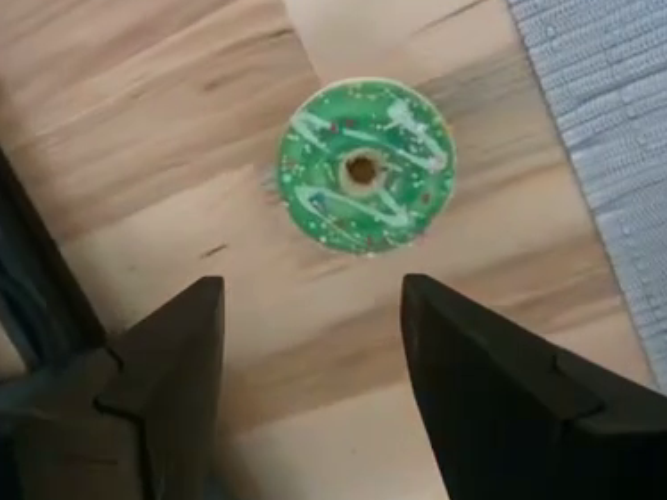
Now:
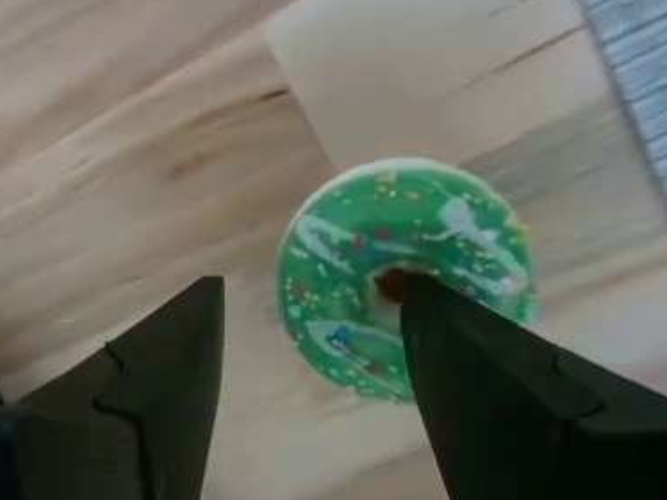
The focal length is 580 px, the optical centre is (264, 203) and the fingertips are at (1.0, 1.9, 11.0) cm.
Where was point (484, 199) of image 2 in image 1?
[420, 103]
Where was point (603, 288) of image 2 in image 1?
[509, 184]
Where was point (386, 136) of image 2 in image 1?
[361, 65]
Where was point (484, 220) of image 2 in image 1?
[419, 117]
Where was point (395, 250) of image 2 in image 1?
[358, 136]
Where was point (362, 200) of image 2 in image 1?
[337, 101]
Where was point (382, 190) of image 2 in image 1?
[351, 93]
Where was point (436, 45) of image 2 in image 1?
[397, 1]
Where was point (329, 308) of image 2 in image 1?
[311, 177]
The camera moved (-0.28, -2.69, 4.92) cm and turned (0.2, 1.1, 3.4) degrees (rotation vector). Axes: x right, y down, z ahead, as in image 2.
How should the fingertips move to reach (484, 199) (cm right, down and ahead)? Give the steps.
Match in image 1: (420, 103)
Lens distortion: small
With the camera's turn undone = (420, 103) rotated by (-0.2, -1.1, -3.4) degrees = (402, 97)
Parallax in y = 97 − 199 = -102 px
Pixels from centre = 97 − 203 = -106 px
Depth = (focal length × move down − pixels from centre × move ahead) ÷ parallax = (580 × (-2.69) − (-106) × 4.92) ÷ (-102) = (-1560.2 − (-521.52)) ÷ (-102) = -1038.68 ÷ (-102) = 10.2 cm
Right of the camera = (x − centre x) × depth ÷ focal length = (484 − 264) × 10.2 ÷ 580 = 3.9 cm
Down from the camera = (y − centre y) × depth ÷ focal length = (199 − 203) × 10.2 ÷ 580 = -0.1 cm
From the fingertips = (right, down, depth) − fingertips = (3.9, -0.1, 10.2) − (1.0, 1.9, 11.0) = (2.9, -2.0, -0.8) cm
Would closing now pinch that exact spot? no
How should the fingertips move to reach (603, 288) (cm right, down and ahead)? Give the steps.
Match in image 1: (509, 184)
Lens distortion: small
With the camera's turn undone = (509, 184) rotated by (-0.2, -1.1, -3.4) degrees = (494, 172)
Parallax in y = 172 − 288 = -116 px
Pixels from centre = 172 − 203 = -31 px
Depth = (focal length × move down − pixels from centre × move ahead) ÷ parallax = (580 × (-2.69) − (-31) × 4.92) ÷ (-116) = (-1560.2 − (-152.52)) ÷ (-116) = -1407.68 ÷ (-116) = 12.1 cm
Right of the camera = (x − centre x) × depth ÷ focal length = (603 − 264) × 12.1 ÷ 580 = 7.1 cm
Down from the camera = (y − centre y) × depth ÷ focal length = (288 − 203) × 12.1 ÷ 580 = 1.8 cm
From the fingertips = (right, down, depth) − fingertips = (7.1, 1.8, 12.1) − (1.0, 1.9, 11.0) = (6.1, -0.1, 1.1) cm
Would closing now pinch that exact spot? no
